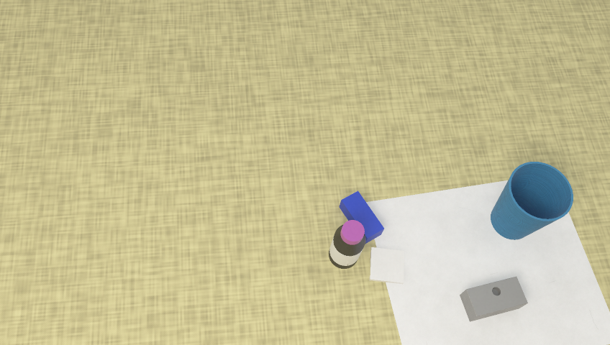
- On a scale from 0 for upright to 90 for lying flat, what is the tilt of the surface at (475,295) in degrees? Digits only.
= 90
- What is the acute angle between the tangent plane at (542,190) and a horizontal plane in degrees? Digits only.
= 83
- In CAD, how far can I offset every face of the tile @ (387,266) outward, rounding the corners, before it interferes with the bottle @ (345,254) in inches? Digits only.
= 0.7
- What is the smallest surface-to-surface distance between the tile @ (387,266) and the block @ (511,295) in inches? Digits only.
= 3.2
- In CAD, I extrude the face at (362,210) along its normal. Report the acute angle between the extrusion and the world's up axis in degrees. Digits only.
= 0
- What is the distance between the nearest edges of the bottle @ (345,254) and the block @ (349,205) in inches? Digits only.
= 0.5
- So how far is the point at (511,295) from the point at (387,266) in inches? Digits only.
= 6.8
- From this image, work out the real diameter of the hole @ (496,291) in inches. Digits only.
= 0.5
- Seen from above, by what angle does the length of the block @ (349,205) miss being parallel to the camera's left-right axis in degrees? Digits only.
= 58
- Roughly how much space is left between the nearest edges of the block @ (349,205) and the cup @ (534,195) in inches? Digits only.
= 6.6
